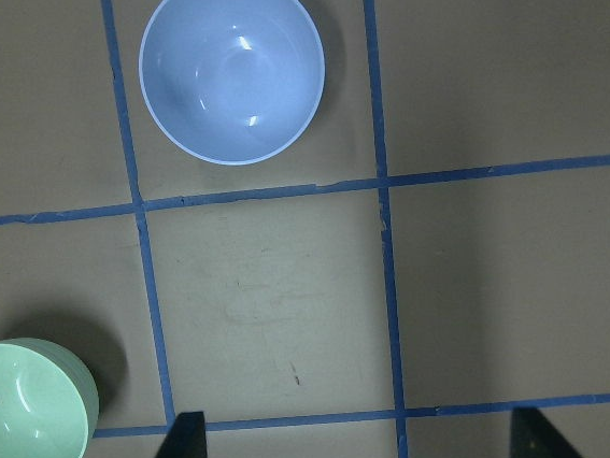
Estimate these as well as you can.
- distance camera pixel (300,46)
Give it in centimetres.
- 44 cm
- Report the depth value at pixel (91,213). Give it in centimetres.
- 51 cm
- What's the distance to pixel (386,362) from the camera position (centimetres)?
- 51 cm
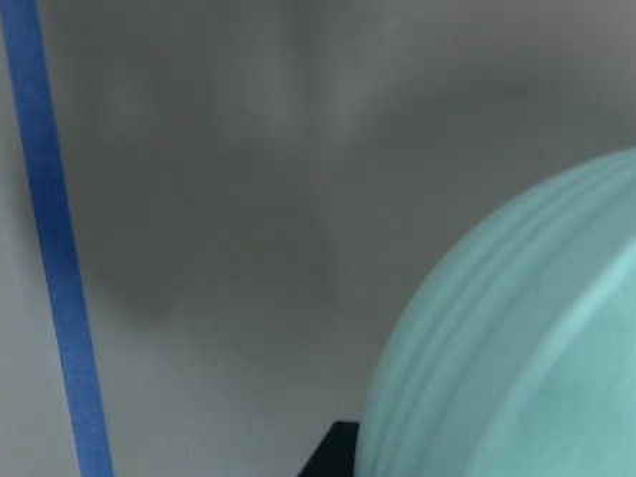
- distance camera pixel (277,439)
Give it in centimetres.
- 23 cm
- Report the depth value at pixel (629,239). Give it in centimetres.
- 10 cm
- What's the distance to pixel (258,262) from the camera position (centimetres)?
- 21 cm
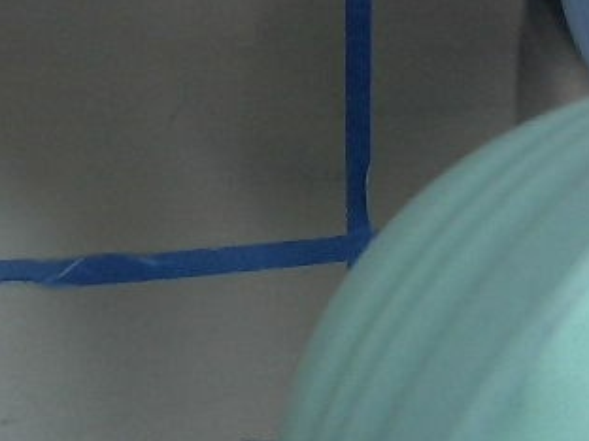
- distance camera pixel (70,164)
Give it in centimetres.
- 30 cm
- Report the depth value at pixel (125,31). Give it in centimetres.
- 29 cm
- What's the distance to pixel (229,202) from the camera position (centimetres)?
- 32 cm
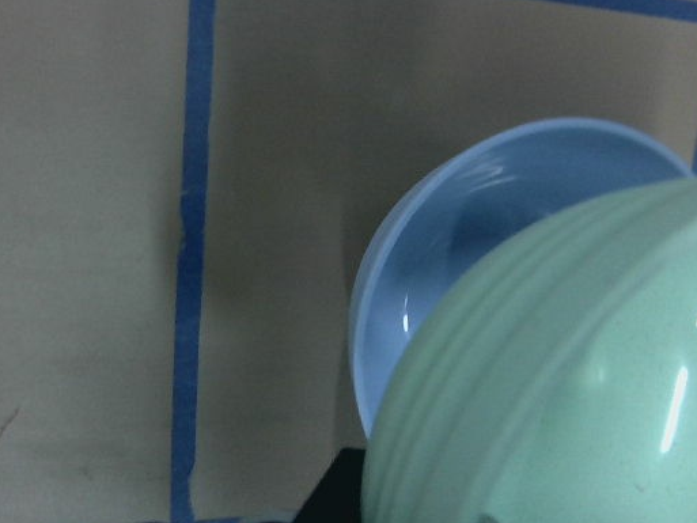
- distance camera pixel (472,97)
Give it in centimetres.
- 29 cm
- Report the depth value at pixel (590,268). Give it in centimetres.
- 10 cm
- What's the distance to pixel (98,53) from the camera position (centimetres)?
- 24 cm
